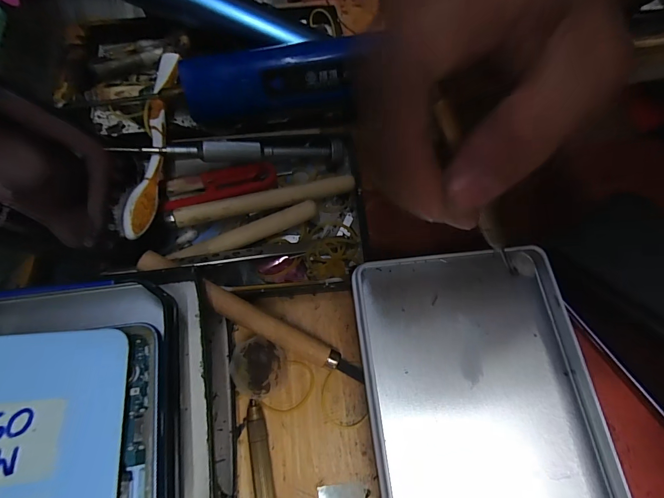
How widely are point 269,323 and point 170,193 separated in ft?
0.339

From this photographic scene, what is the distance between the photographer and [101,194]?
187 mm

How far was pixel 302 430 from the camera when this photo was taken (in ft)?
0.573

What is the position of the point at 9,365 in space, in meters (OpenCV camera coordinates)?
(-0.103, 0.038, 0.116)

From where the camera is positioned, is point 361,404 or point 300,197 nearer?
point 361,404

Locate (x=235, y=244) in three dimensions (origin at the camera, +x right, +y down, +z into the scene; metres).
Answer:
(-0.053, -0.002, 0.198)

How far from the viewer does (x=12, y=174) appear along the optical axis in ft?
0.499

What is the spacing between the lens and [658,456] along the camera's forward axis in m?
0.172

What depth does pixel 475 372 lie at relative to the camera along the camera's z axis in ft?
0.578

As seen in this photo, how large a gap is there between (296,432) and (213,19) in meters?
0.243

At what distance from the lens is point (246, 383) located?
17.1 cm

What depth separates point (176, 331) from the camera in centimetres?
14.1

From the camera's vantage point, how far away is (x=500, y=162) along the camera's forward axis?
11.6 centimetres

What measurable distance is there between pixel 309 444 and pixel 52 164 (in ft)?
0.587

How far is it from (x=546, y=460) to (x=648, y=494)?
4.5 cm

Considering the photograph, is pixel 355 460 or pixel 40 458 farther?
pixel 355 460

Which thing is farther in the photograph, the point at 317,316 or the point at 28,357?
the point at 317,316

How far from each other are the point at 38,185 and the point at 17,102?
40mm

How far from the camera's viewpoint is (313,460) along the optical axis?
0.170 m

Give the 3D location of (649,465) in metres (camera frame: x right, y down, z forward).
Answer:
(0.150, 0.102, 0.170)

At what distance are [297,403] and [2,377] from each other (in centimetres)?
11.5
